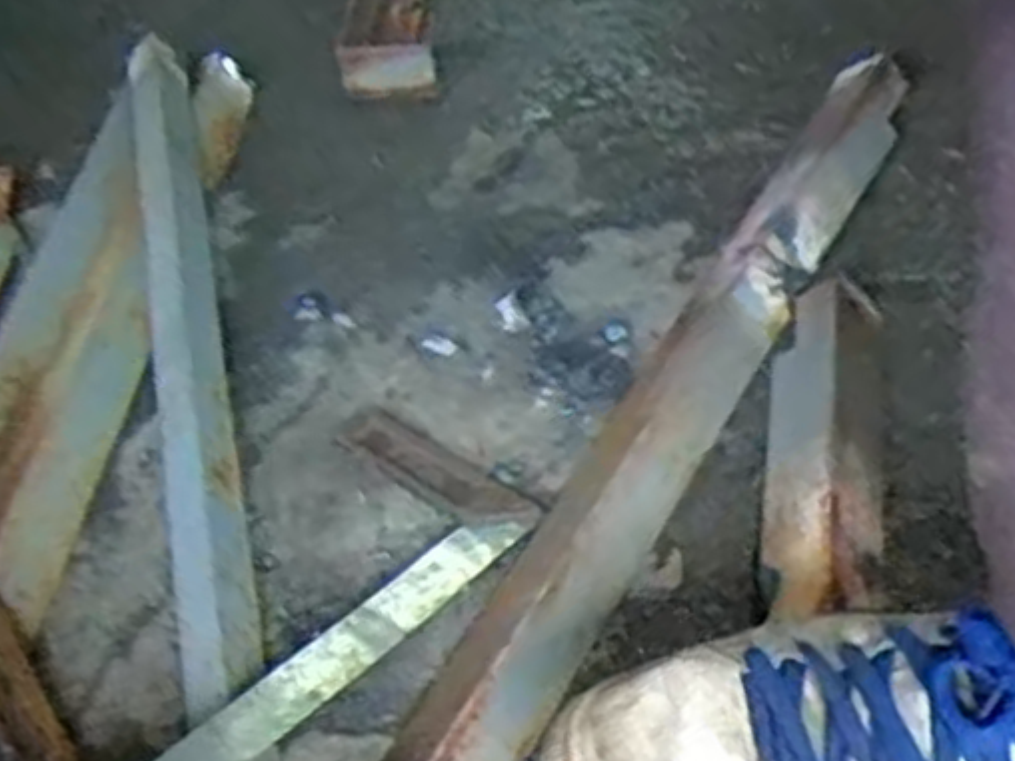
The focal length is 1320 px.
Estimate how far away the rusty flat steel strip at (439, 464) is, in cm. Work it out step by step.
Edges: (361, 413), (535, 517)
Actual size ~ 9.9 cm
Apparent size = sqrt((535 - 361)**2 + (517 - 413)**2) = 203 px
Distance from the camera = focal length * actual size / apparent size = 1320 * 9.9 / 203 = 64.4 cm
